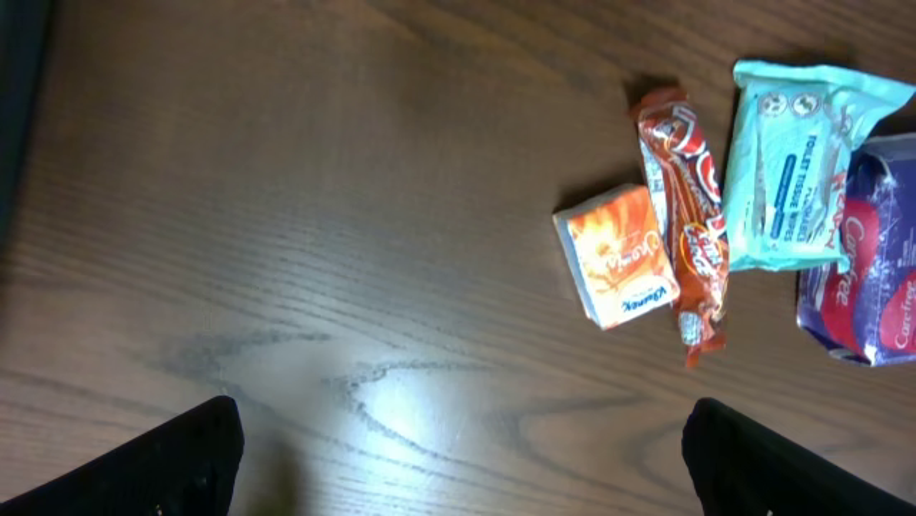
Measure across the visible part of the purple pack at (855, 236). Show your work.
True size ≈ 12.8 cm
Edge pixels: (855, 152), (855, 363)
Apparent size = 363 - 152 = 211 px
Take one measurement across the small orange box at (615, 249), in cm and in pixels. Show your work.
True size ≈ 7.5 cm
Edge pixels: (597, 195), (638, 316)
Apparent size = √((638 - 597)² + (316 - 195)²) = 128 px
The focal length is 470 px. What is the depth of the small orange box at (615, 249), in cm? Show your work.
Distance from the camera = focal length × true size / apparent size = 470 × 7.5 / 128 = 27.5 cm
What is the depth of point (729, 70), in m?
0.277
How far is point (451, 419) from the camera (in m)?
0.307
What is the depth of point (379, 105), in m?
0.260
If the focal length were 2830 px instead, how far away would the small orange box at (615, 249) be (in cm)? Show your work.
Distance from the camera = focal length × true size / apparent size = 2830 × 7.5 / 128 = 165.8 cm
